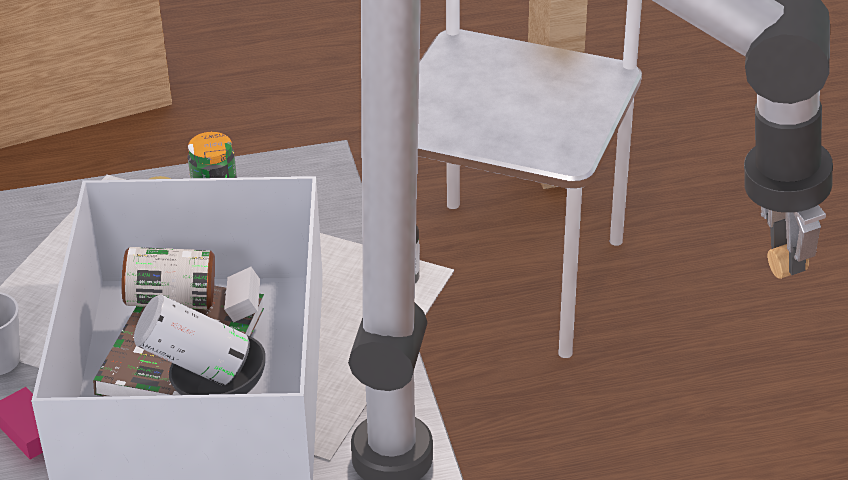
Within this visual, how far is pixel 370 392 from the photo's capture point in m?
1.934

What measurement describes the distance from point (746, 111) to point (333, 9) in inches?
44.36

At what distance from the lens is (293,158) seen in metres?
2.500

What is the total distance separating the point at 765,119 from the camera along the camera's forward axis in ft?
5.203

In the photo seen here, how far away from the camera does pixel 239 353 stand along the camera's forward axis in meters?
1.981

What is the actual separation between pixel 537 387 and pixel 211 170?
125.5cm

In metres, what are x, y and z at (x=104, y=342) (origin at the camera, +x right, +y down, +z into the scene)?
(-0.412, 0.132, 2.188)

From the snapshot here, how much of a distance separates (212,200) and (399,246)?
483mm

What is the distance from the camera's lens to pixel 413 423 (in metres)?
1.979

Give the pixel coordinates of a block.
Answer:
[21, 422]

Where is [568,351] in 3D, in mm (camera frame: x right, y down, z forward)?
(292, 225, 3423)

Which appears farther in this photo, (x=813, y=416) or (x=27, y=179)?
(x=27, y=179)

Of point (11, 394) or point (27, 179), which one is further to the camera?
point (27, 179)

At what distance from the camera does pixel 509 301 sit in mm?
3569

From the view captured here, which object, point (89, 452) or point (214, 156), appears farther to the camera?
point (214, 156)

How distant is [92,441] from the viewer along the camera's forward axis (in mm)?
1912

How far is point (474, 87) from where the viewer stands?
337.3 centimetres

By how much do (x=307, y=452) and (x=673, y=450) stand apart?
1.448 m
